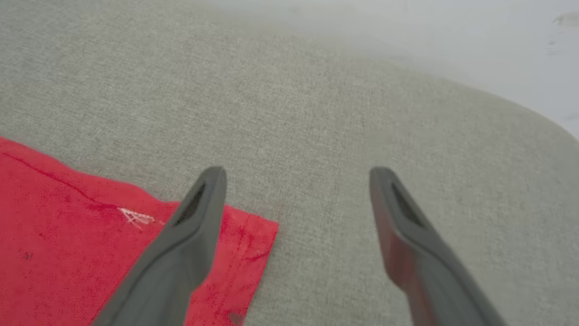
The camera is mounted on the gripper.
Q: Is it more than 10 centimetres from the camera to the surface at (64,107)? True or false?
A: True
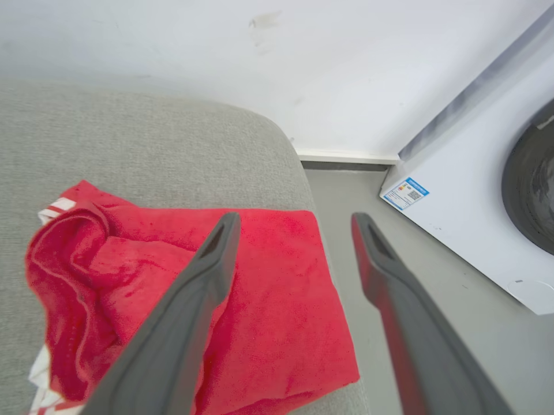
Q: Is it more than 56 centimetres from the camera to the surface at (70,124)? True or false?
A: False
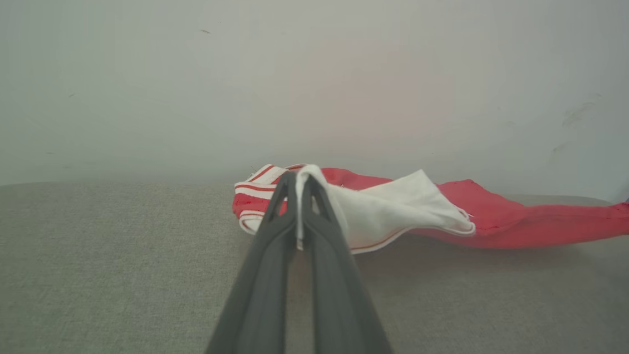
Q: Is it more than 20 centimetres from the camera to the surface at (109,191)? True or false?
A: True
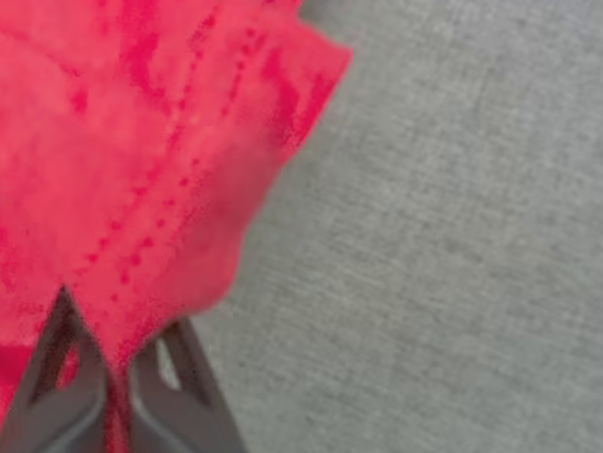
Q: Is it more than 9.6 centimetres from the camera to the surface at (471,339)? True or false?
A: True
